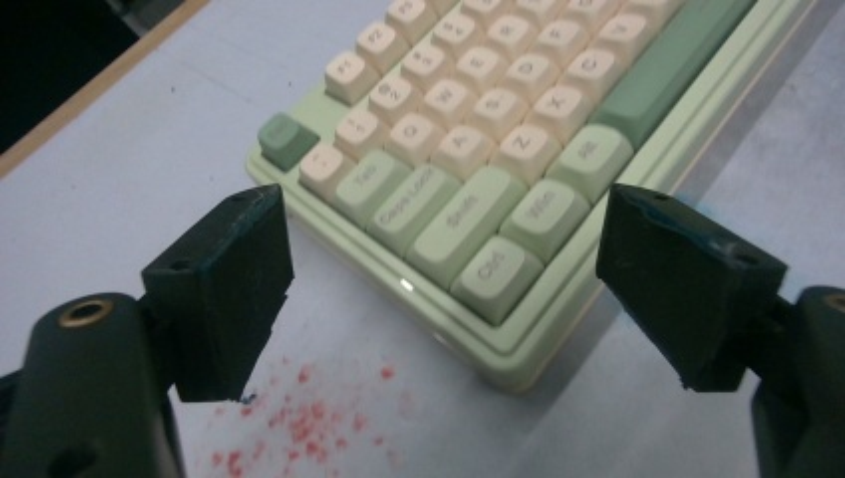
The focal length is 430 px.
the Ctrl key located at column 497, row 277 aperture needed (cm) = 2
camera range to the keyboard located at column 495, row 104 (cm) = 15
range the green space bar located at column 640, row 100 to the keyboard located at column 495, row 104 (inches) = 2
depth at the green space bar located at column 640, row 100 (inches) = 5
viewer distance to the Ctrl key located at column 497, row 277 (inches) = 5
